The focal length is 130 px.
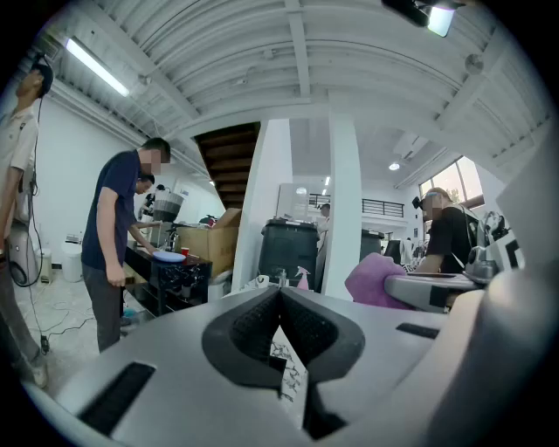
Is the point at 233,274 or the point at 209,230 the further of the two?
the point at 233,274

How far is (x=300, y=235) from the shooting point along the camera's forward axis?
1.260 meters

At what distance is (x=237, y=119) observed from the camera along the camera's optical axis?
59.86 inches

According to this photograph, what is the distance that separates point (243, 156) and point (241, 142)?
26.7 cm

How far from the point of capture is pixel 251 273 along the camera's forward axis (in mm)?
1476

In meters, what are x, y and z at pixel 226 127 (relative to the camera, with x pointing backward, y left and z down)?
(-1.664, 0.782, -1.467)

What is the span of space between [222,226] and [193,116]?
1.889 metres

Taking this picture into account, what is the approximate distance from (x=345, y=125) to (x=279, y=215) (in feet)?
5.558

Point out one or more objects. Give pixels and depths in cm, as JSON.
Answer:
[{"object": "cloth", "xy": [373, 280], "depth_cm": 14.4}, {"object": "white pillar", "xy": [336, 209], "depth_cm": 95.0}, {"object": "black bin", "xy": [287, 248], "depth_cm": 123.5}]

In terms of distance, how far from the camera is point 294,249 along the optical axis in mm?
1233

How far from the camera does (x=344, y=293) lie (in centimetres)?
83.9

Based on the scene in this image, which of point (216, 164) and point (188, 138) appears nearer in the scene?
point (188, 138)

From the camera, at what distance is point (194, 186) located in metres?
3.558

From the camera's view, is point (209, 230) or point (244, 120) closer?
point (209, 230)

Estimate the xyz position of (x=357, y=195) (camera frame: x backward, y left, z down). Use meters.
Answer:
(-0.931, -0.617, -0.217)

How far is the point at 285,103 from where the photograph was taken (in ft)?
4.109

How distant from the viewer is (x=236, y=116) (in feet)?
4.844

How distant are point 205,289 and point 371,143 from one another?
379.3cm
